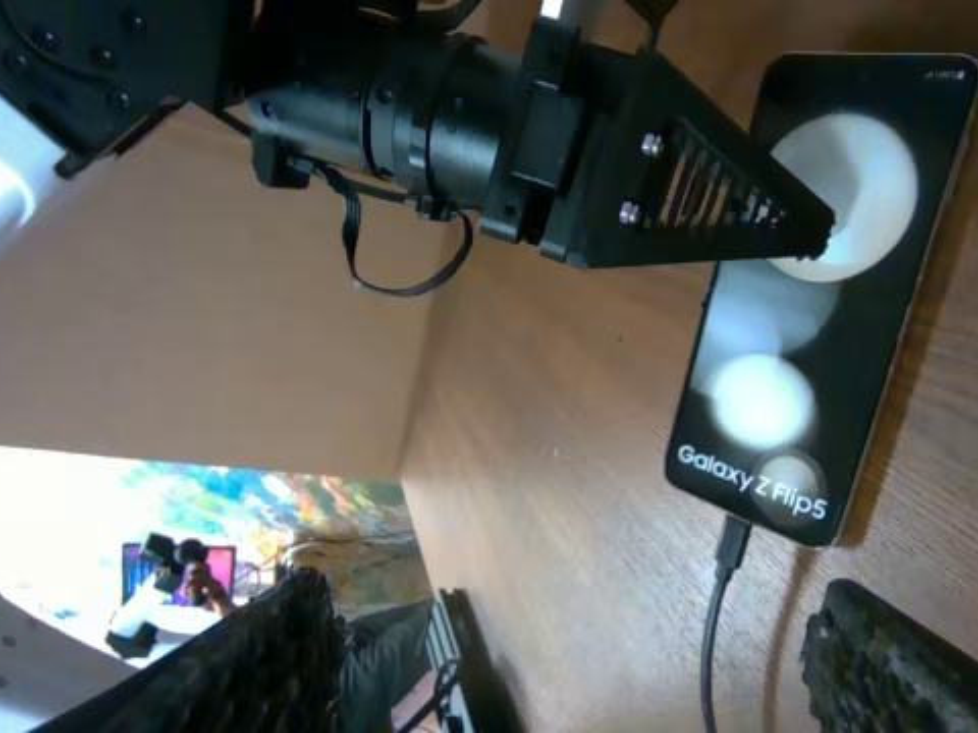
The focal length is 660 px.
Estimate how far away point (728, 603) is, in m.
0.277
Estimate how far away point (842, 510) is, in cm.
22.4
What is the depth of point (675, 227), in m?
0.206
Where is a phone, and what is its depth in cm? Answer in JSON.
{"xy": [860, 113], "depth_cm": 23.1}
